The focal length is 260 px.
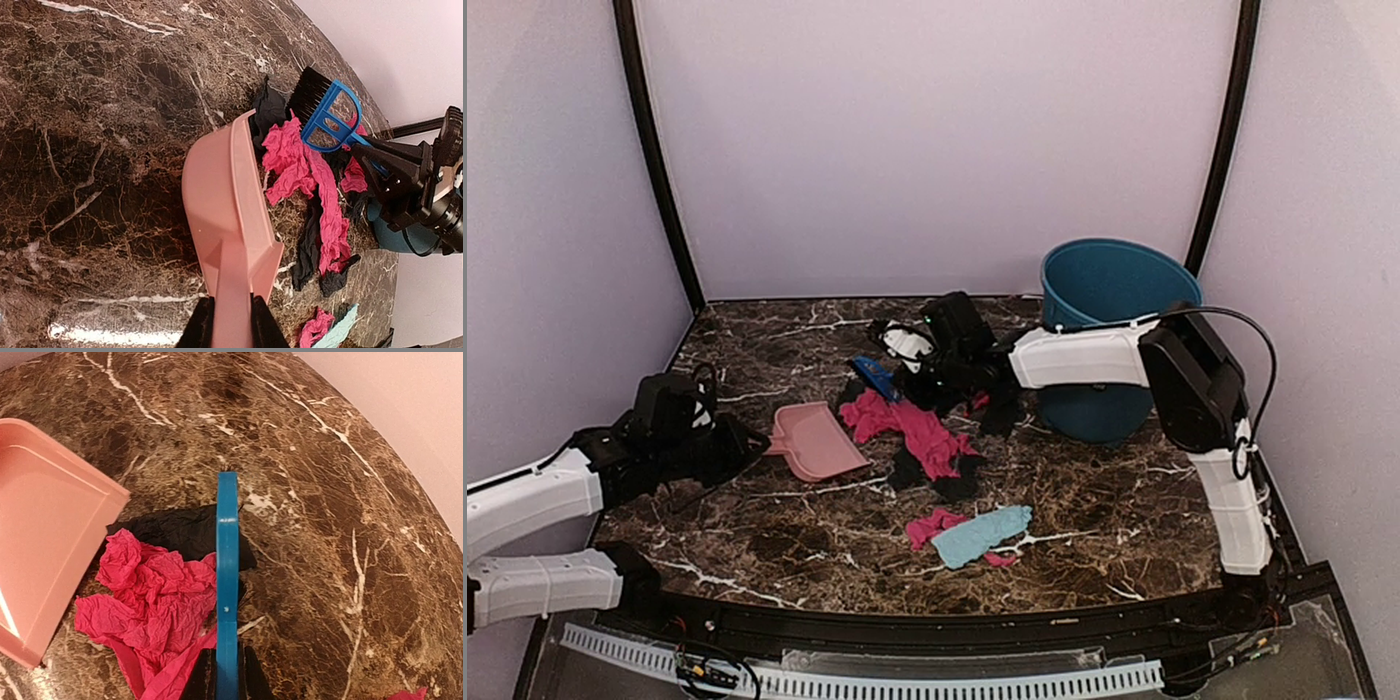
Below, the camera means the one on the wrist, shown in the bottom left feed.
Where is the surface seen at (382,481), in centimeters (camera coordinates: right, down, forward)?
(18.1, -5.3, 27.2)

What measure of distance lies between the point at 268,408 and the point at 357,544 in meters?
0.183

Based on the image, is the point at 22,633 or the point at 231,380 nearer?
the point at 22,633

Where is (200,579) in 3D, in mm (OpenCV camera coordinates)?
(-19, 33, 158)

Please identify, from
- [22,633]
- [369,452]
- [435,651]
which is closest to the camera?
[22,633]

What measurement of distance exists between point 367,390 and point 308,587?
1.064 feet

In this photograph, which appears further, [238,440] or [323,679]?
[238,440]

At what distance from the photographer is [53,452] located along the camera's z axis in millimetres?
144

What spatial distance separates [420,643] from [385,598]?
0.064 metres

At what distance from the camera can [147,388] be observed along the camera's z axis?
269mm

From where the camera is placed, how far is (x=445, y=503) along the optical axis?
27.8cm

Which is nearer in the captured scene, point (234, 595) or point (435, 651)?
point (234, 595)

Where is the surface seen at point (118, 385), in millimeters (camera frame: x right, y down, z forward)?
(-136, -171, 265)

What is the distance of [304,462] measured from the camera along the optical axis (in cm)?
25.5

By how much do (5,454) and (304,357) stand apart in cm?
47.8

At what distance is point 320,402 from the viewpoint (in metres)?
0.321

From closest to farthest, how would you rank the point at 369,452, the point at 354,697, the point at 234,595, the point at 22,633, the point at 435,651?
the point at 234,595, the point at 22,633, the point at 354,697, the point at 435,651, the point at 369,452

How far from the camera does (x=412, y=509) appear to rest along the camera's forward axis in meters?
0.262

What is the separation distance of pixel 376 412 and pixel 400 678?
351 millimetres

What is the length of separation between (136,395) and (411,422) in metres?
0.364

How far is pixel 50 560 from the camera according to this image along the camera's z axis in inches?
5.87

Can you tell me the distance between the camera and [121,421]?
0.238 m

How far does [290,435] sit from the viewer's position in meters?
0.272
